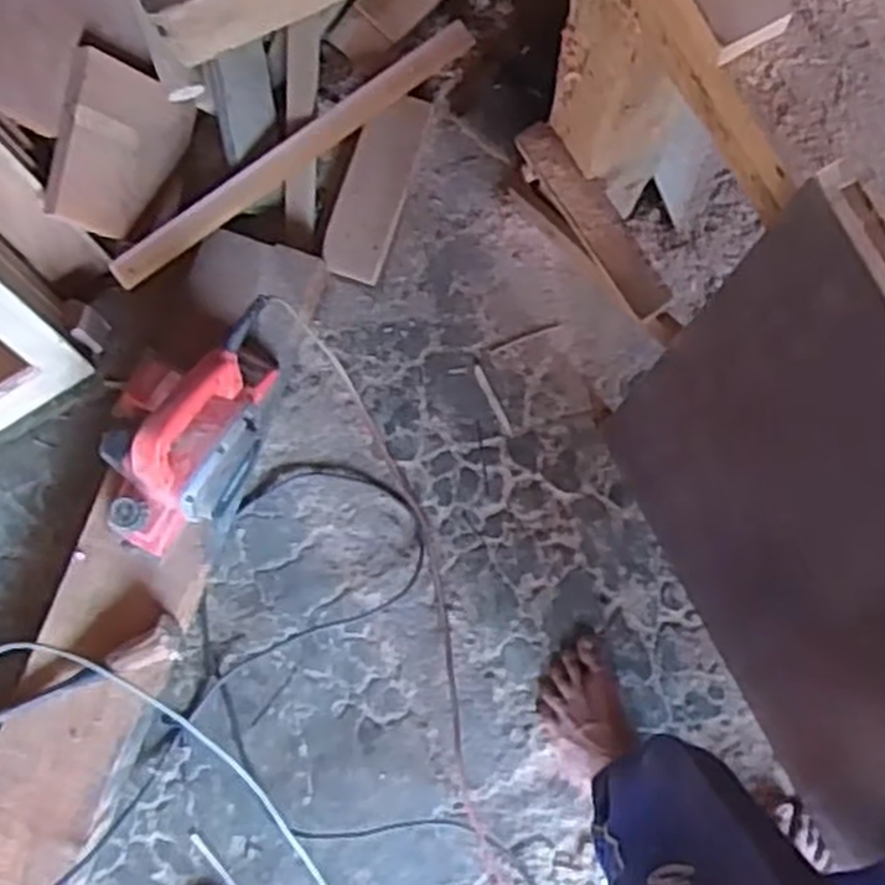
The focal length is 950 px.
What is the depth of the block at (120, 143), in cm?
116.2
